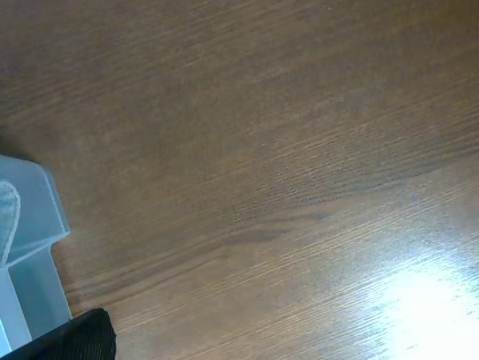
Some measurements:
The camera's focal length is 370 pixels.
- How much do the fingers need to go left or right to get in line with the container near 14,296? (Unit: centimetres) A rough figure will do.
= 16 left
- Forward distance along the tool axis, fingertips to the container near 14,296? (Unit: centimetres) A rough figure will do. Digits only.
= 9
